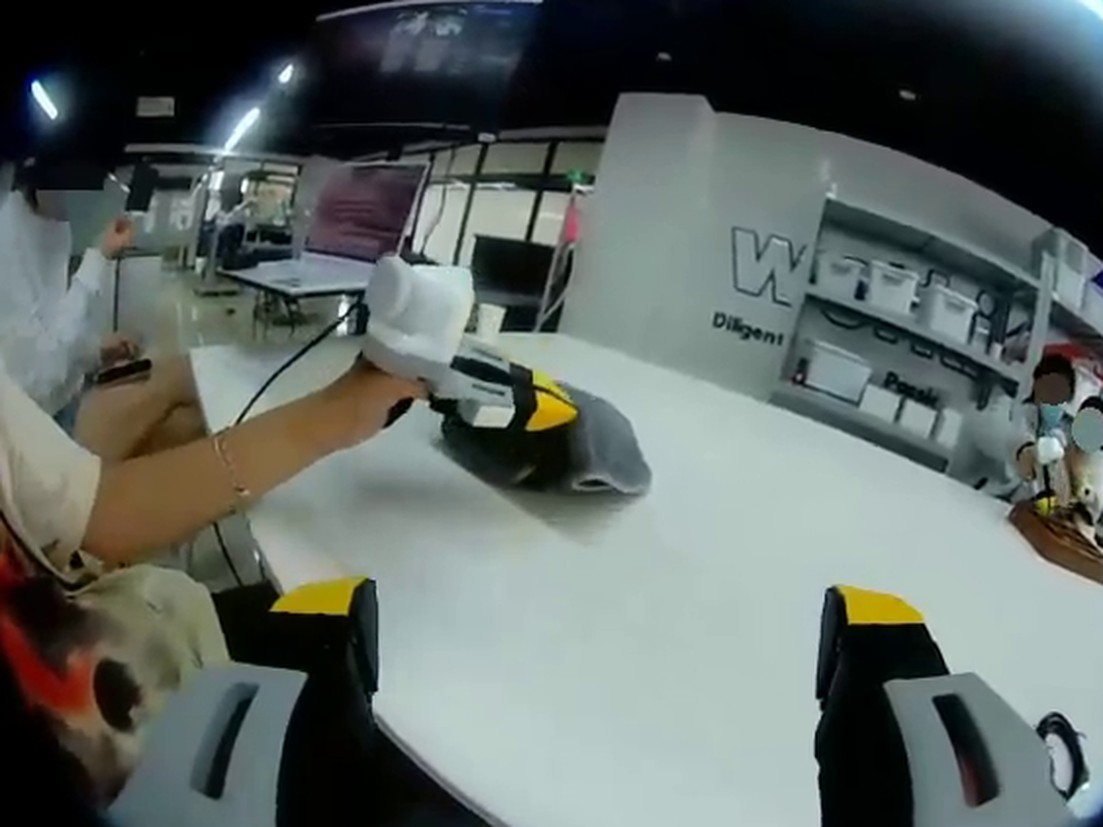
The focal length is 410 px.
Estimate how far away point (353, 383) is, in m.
0.26
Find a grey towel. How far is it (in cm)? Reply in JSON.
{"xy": [592, 455], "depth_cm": 38.0}
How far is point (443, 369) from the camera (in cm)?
26.3
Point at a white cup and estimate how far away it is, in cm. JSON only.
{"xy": [488, 312], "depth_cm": 100.8}
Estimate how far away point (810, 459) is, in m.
0.71
